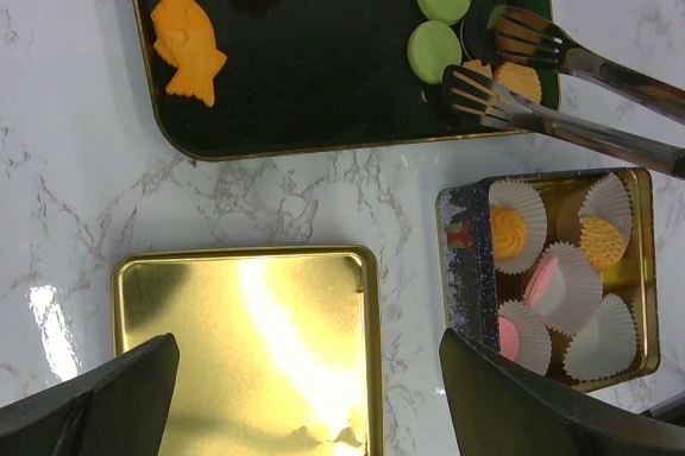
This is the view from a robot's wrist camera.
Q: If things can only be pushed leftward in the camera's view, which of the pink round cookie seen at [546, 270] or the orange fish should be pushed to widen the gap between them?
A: the orange fish
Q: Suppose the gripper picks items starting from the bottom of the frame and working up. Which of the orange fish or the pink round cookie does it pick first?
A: the pink round cookie
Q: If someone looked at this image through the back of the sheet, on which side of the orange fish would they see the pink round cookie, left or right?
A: left
